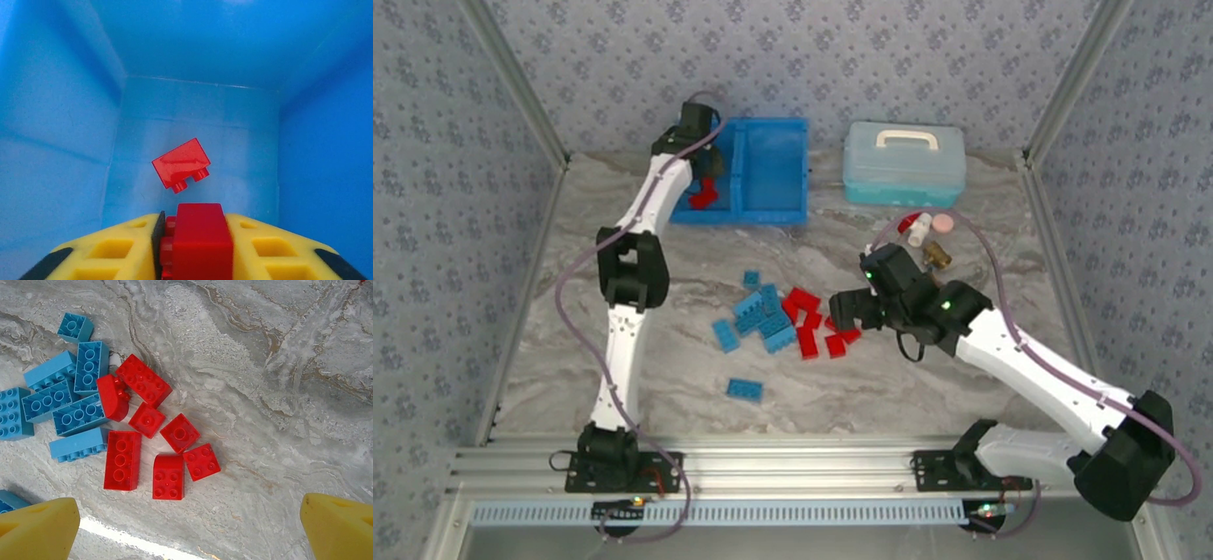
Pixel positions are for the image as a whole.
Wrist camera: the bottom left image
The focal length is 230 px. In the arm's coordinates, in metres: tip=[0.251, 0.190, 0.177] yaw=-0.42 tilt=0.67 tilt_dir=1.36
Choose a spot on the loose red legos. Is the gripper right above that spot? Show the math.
Loose red legos: at (123, 459)
Where the gripper would land: (213, 482)
Offset right in the image: about -0.098 m
Offset up in the image: about 0.026 m
Image right, in the arm's axes = (cos(yaw), sin(yaw)) = (cos(-0.42), sin(-0.42)) = (0.913, -0.408)
Image up, in the arm's axes = (-sin(yaw), cos(yaw)) = (0.408, 0.913)
Move = offset right * image right + offset up * image up = -0.098 * (0.913, -0.408) + 0.026 * (0.408, 0.913) = (-0.079, 0.064) m
Goal = tip + move = (0.251, 0.190) + (-0.079, 0.064) = (0.172, 0.254) m
Length of the move = sqrt((-0.079)^2 + 0.064^2) = 0.102 m
Lined up (within 0.02 m)? 0.102 >= 0.02, so no
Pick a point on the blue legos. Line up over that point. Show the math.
Blue legos: at (76, 414)
Where the gripper would land: (213, 482)
Offset right in the image: about -0.156 m
Offset up in the image: about 0.080 m
Image right, in the arm's axes = (cos(yaw), sin(yaw)) = (cos(-0.42), sin(-0.42)) = (0.913, -0.408)
Image up, in the arm's axes = (-sin(yaw), cos(yaw)) = (0.408, 0.913)
Move = offset right * image right + offset up * image up = -0.156 * (0.913, -0.408) + 0.080 * (0.408, 0.913) = (-0.110, 0.137) m
Goal = tip + move = (0.251, 0.190) + (-0.110, 0.137) = (0.141, 0.327) m
Length of the move = sqrt((-0.110)^2 + 0.137^2) = 0.176 m
Lined up already (within 0.02 m)? 0.176 >= 0.02, so no
